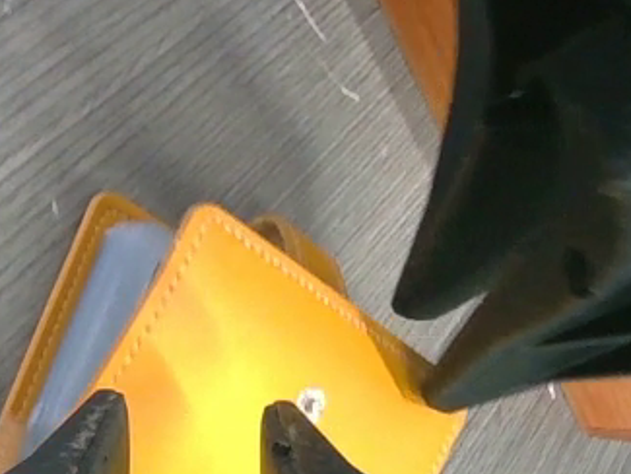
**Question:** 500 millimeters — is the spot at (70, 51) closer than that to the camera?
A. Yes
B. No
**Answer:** A

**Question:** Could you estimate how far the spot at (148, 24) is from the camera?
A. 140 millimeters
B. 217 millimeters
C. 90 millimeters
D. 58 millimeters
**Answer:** B

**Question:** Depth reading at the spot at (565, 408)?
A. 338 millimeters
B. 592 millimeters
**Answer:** A

